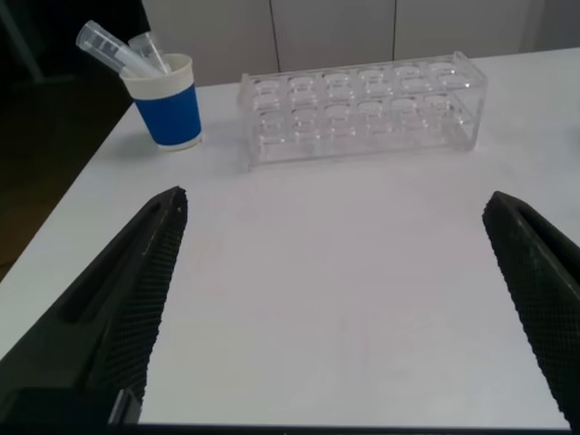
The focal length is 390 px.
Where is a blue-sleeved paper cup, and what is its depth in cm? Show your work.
Position in the image: (162, 94)
Opposite edges: (159, 77), (183, 148)
Size in the image = sqrt((183 - 159)^2 + (148 - 77)^2) = 75 px
Actual size: about 8.5 cm
Depth = focal length * actual size / size in the image = 390 * 8.5 / 75 = 44.2 cm
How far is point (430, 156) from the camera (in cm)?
40.3
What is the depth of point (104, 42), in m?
0.396
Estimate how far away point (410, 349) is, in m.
0.245
